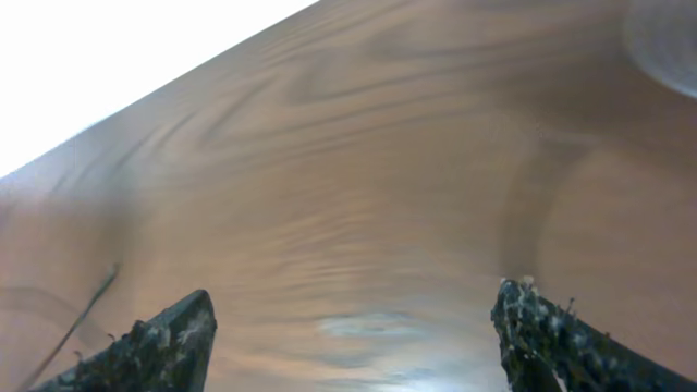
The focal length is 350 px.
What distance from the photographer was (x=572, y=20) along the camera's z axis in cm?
22.8

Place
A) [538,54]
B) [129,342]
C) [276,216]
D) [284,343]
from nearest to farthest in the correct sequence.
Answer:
1. [129,342]
2. [538,54]
3. [284,343]
4. [276,216]

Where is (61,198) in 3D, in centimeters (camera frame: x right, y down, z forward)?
(-46.8, 0.7, 57.8)

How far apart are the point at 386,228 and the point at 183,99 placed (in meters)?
0.324

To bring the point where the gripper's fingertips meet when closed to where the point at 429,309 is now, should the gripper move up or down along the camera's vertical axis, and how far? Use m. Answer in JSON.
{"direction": "down", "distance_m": 0.046}

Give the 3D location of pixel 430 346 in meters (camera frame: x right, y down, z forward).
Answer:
(0.059, 0.104, 0.241)

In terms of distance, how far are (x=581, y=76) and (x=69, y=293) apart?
2.177 ft

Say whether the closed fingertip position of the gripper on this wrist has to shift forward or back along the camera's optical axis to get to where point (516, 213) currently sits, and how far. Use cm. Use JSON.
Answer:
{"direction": "forward", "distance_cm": 13.2}

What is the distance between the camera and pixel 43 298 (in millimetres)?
554

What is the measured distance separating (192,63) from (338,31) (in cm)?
21.4

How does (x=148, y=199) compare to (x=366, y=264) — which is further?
(x=148, y=199)

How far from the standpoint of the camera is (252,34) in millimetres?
391

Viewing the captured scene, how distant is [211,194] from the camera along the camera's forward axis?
0.384m

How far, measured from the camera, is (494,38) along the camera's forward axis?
9.92 inches

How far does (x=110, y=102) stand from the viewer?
51.3 centimetres

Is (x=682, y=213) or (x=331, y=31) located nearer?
(x=682, y=213)

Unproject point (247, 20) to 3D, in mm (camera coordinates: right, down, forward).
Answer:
(-104, -186, 375)

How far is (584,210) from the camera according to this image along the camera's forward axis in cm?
20.8

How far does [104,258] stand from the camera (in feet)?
1.572

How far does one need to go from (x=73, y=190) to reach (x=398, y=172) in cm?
55.4

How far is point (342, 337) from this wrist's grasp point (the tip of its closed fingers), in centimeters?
19.7

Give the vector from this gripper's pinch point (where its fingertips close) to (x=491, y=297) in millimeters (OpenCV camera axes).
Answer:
(95, 32, 132)

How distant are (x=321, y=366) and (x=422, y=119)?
21.0 cm

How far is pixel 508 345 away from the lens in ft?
0.248

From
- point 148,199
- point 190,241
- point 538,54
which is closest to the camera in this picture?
point 538,54

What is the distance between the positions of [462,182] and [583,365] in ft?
0.641
